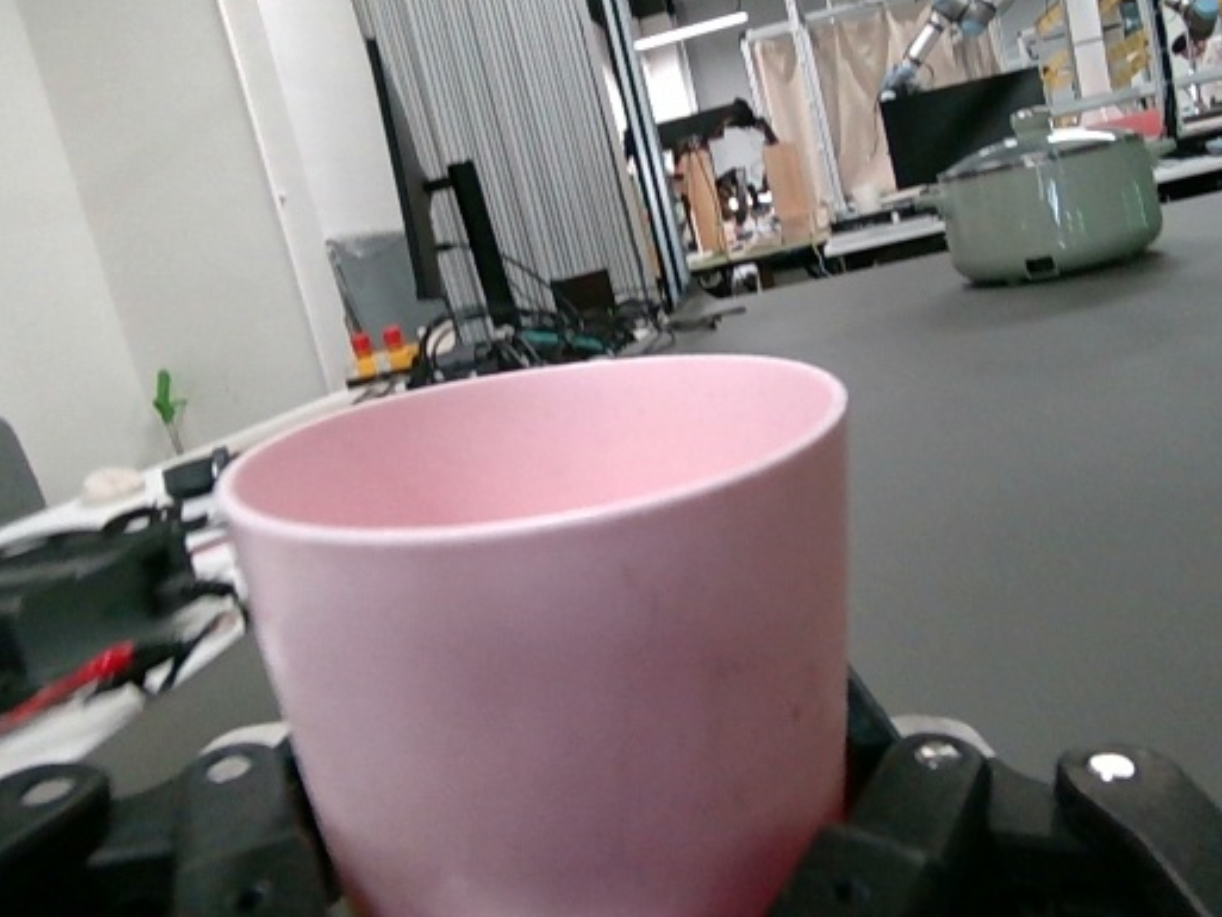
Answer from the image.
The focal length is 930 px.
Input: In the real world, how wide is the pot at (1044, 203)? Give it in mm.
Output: ~243 mm
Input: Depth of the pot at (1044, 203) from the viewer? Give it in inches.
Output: ~40.8 in
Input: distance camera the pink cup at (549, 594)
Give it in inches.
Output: ~3.1 in
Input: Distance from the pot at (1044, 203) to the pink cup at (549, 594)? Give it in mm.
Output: ~1067 mm
